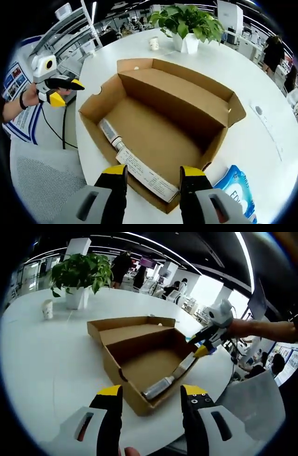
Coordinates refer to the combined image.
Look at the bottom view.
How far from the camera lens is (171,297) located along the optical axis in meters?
3.029

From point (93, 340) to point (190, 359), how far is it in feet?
1.116

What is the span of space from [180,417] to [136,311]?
600mm

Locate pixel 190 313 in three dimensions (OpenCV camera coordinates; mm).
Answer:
(1872, -1443, 4387)

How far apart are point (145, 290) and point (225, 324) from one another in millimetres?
2697

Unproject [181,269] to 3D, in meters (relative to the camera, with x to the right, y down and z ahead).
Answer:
(1.926, -4.939, 5.054)

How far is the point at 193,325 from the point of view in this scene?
87.5cm

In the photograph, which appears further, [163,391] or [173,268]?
[173,268]

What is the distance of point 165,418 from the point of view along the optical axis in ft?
0.637

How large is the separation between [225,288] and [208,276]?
1.257 m

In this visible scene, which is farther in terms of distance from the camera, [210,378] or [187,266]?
[187,266]

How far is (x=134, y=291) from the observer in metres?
2.533

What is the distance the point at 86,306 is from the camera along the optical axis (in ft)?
1.417

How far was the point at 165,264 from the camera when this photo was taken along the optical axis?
191.09 inches

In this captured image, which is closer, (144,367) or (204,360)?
(144,367)

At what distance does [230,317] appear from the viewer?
0.212m

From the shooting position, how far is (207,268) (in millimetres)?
3201
